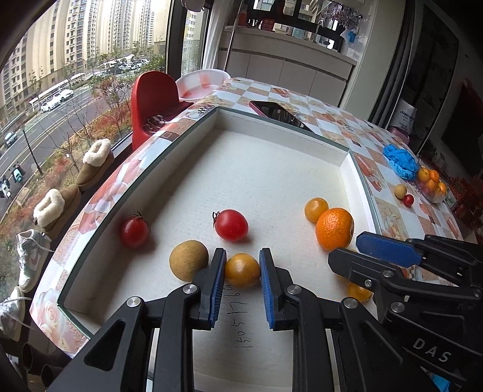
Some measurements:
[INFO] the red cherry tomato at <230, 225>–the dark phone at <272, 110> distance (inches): 12.0
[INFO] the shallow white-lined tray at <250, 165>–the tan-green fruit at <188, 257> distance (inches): 5.5
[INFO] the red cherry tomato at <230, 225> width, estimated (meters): 0.023
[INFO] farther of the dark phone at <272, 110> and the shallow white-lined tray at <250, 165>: dark phone
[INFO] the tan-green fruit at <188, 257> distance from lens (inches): 4.1
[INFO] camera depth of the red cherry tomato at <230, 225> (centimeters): 12.7
